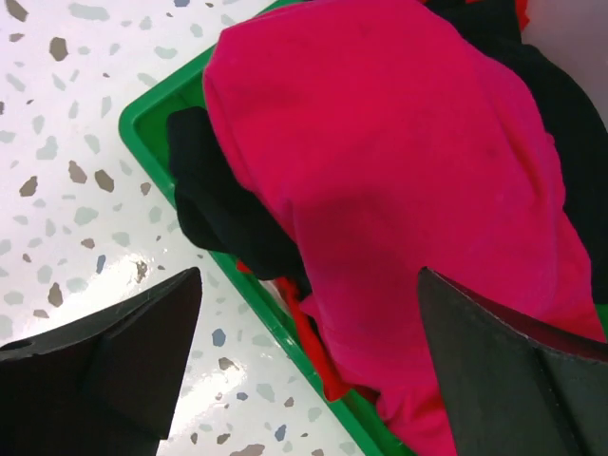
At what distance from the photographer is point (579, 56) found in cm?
27.1

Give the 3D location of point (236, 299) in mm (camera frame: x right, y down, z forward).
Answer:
(-65, 57, 324)

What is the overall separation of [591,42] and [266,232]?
263 mm

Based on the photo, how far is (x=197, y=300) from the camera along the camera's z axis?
0.474 ft

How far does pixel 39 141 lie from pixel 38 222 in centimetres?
6.7

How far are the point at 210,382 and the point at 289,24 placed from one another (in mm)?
286

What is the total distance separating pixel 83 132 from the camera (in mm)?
306

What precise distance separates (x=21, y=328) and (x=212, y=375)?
16.4 centimetres

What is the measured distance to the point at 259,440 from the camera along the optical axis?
332mm

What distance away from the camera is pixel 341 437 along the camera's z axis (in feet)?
1.110

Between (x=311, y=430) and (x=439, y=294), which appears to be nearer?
(x=439, y=294)

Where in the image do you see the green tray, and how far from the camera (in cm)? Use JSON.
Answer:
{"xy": [152, 114], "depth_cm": 25.5}

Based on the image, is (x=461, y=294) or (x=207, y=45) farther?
(x=207, y=45)

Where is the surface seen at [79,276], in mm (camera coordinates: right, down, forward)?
(-196, 36, 312)

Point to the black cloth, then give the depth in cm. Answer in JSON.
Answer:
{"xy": [214, 199], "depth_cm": 19.1}

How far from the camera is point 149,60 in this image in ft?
1.010

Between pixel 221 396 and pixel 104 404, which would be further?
pixel 221 396

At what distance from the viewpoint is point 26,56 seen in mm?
300

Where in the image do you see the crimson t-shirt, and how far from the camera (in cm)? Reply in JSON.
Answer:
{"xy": [408, 190], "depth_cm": 17.2}

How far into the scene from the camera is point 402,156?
169 mm
